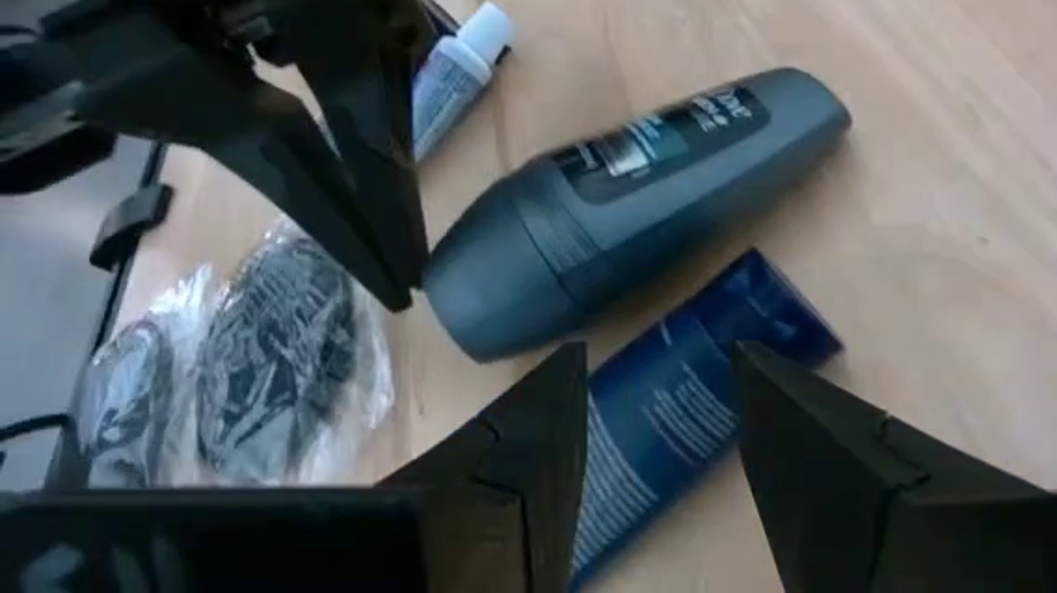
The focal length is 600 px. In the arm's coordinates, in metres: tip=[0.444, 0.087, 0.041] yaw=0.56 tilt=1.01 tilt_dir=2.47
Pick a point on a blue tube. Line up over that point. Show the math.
Blue tube: pixel (680, 391)
Where the gripper would land: (693, 393)
Error right in the picture ≈ -0.003 m
Error up in the picture ≈ 0.002 m
Picture right, in the arm's axes = (cos(yaw), sin(yaw)) = (cos(0.56), sin(0.56)) = (0.847, 0.531)
Picture up, in the arm's axes = (-sin(yaw), cos(yaw)) = (-0.531, 0.847)
Move = error right × picture right + error up × picture up = -0.003 × (0.847, 0.531) + 0.002 × (-0.531, 0.847) = (-0.004, 0.000) m
New position = tip + move = (0.444, 0.087) + (-0.004, 0.000) = (0.440, 0.087) m
Length of the move = √((-0.004)² + 0.000²) = 0.004 m
Already lined up (within 0.02 m)? 0.004 < 0.02, so yes
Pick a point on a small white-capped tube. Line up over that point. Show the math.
Small white-capped tube: pixel (456, 73)
Where the gripper would land: (693, 393)
Error right in the picture ≈ -0.081 m
Error up in the picture ≈ 0.140 m
Picture right, in the arm's axes = (cos(yaw), sin(yaw)) = (cos(0.56), sin(0.56)) = (0.847, 0.531)
Picture up, in the arm's axes = (-sin(yaw), cos(yaw)) = (-0.531, 0.847)
Move = error right × picture right + error up × picture up = -0.081 × (0.847, 0.531) + 0.140 × (-0.531, 0.847) = (-0.143, 0.076) m
New position = tip + move = (0.444, 0.087) + (-0.143, 0.076) = (0.301, 0.163) m
Length of the move = √((-0.143)² + 0.076²) = 0.162 m
Already lined up (within 0.02 m)? 0.162 ≥ 0.02, so no
